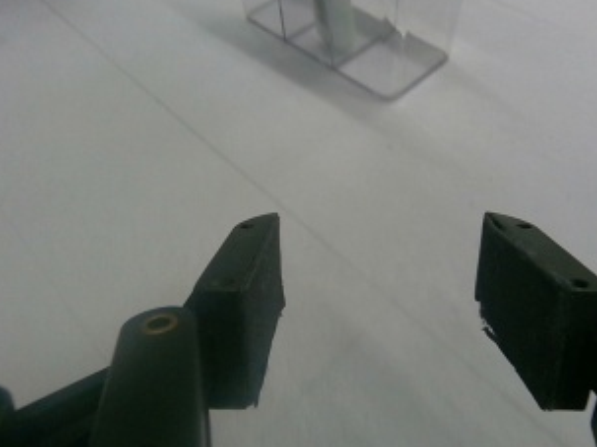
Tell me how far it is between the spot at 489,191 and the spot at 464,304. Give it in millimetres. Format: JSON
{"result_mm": 59}
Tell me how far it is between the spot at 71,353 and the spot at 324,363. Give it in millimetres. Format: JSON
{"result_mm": 95}
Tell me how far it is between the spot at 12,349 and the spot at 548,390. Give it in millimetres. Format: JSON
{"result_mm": 184}
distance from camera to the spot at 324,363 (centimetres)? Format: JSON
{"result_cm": 16}
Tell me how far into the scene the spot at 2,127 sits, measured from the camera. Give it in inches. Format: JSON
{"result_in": 10}
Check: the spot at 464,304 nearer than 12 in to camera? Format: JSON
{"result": true}
